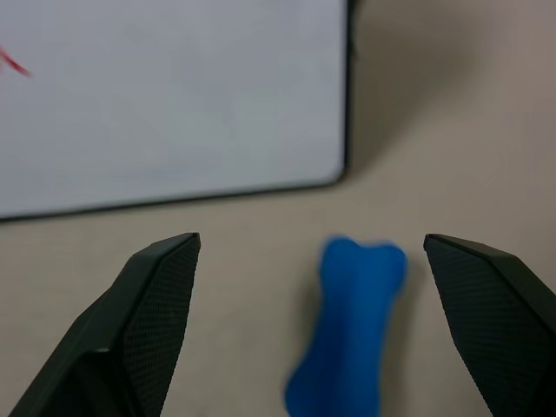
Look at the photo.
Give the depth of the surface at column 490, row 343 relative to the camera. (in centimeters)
roughly 7.3 centimeters

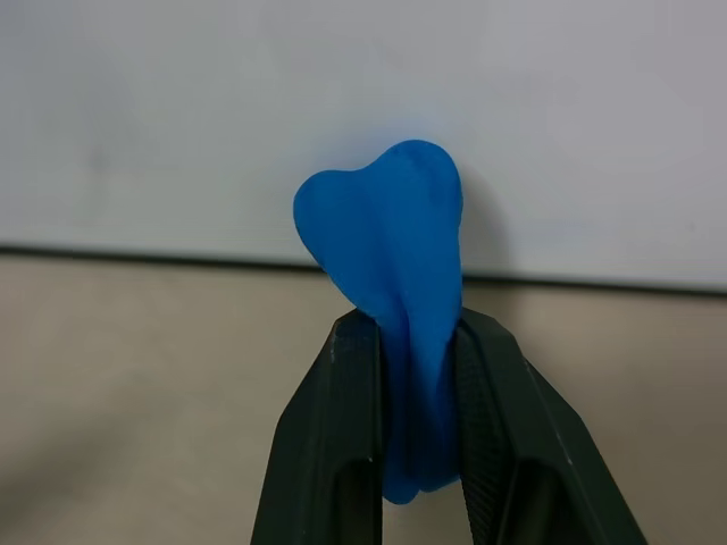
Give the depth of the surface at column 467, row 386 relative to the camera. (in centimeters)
roughly 7.3 centimeters

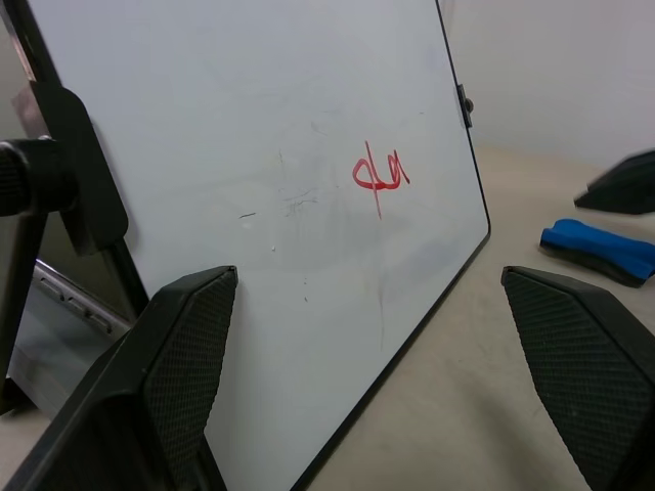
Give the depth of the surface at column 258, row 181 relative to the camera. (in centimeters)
roughly 12.0 centimeters

